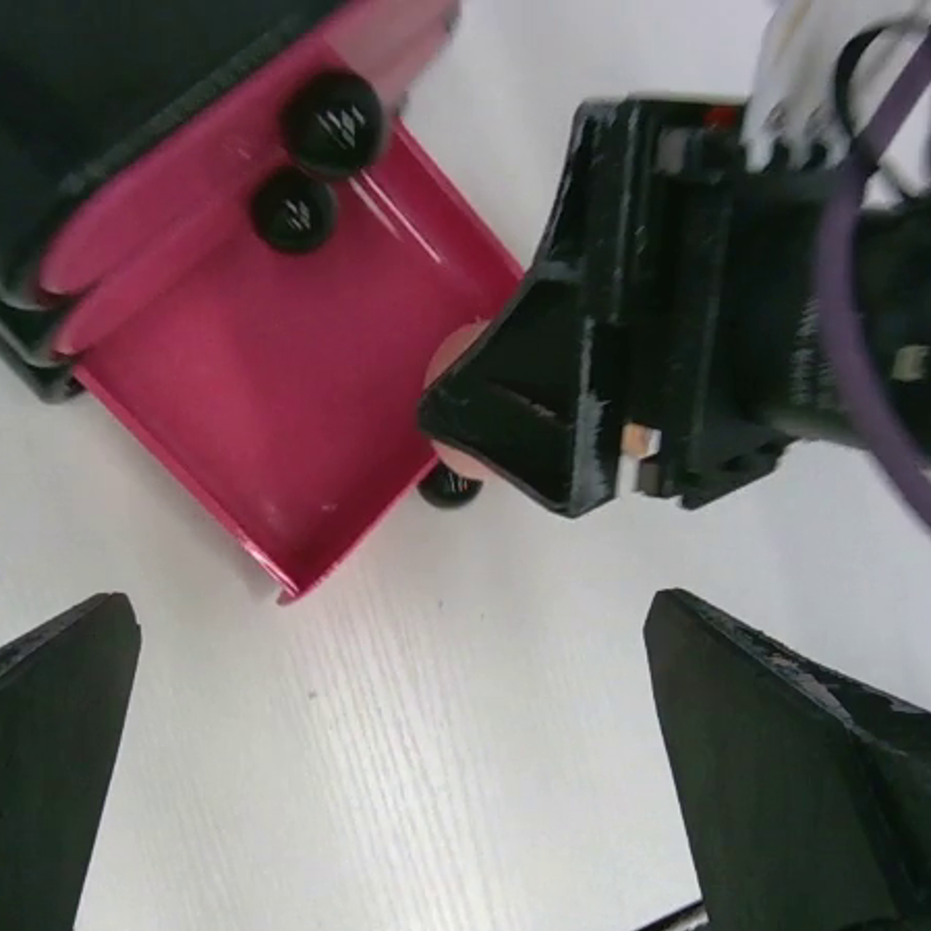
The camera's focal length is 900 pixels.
the black ball knob @ (334, 115) grip opening ... 2.9 cm
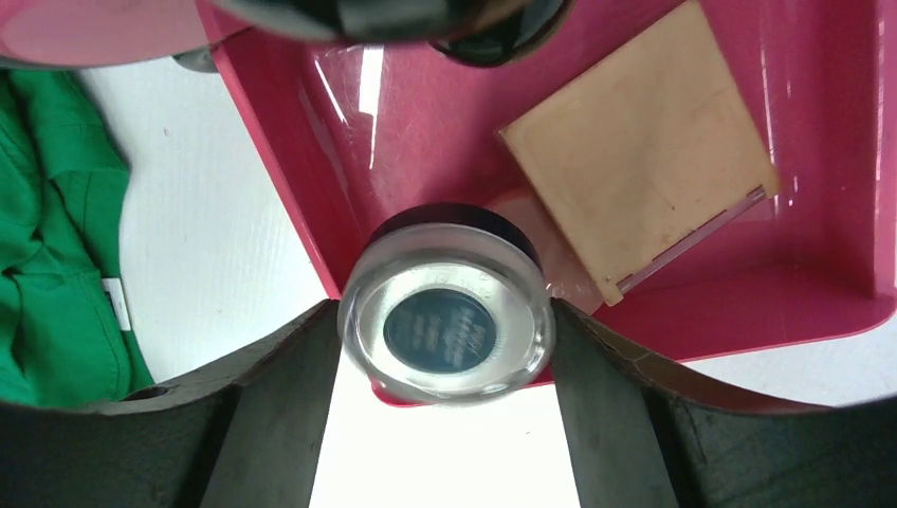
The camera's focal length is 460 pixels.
the small round compact @ (446, 318) grip opening ... 5.5 cm
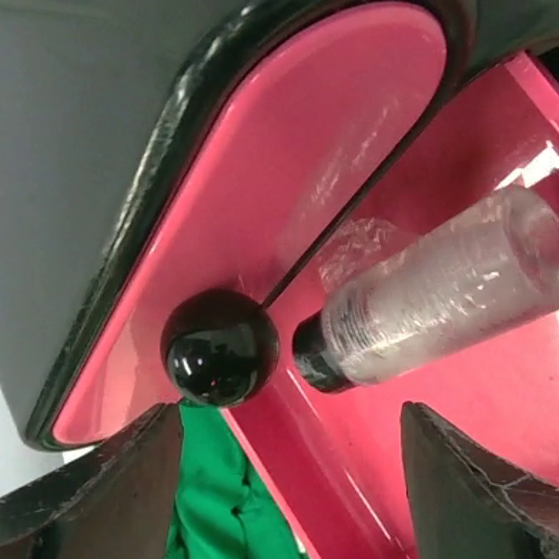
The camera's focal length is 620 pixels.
the black knob grip opening ... 2.9 cm
